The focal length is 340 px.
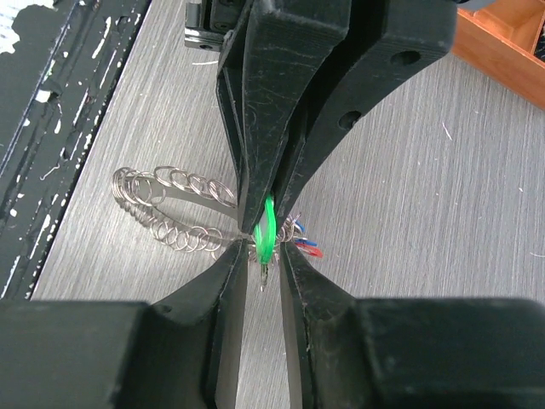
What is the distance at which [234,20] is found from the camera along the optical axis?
109 millimetres

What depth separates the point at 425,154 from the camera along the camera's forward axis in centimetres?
39.9

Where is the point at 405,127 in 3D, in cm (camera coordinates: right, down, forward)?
(16.5, -9.7, 39.9)

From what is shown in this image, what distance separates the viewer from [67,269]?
30.0cm

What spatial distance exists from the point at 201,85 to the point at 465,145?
0.326 m

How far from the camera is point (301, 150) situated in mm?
128

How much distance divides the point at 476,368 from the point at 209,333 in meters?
0.045

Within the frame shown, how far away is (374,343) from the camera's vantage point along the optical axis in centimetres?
3.5

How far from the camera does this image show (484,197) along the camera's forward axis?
40.7 centimetres

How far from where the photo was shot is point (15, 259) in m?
0.292

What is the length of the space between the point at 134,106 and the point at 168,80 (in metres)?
0.045

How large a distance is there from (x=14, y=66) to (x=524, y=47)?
1.884ft

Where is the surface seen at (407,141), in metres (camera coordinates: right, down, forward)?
(0.166, -0.080, 0.397)

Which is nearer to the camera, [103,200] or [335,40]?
[335,40]

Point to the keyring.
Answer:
(266,230)

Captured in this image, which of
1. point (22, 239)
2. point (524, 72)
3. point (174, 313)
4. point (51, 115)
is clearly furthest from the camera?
point (524, 72)

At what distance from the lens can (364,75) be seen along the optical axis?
9.6 cm

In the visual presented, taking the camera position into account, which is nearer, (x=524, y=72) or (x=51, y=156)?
(x=51, y=156)
